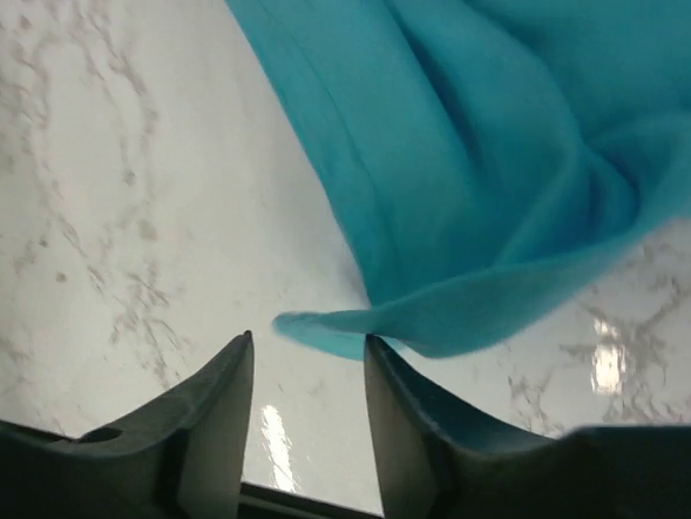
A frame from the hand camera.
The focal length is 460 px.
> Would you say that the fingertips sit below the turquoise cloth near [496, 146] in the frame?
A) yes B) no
A) yes
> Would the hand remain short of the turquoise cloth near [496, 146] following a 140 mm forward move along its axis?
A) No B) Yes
A) No
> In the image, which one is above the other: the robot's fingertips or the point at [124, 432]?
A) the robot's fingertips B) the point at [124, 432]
A) the robot's fingertips
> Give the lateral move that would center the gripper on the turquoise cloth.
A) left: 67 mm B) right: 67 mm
B) right: 67 mm
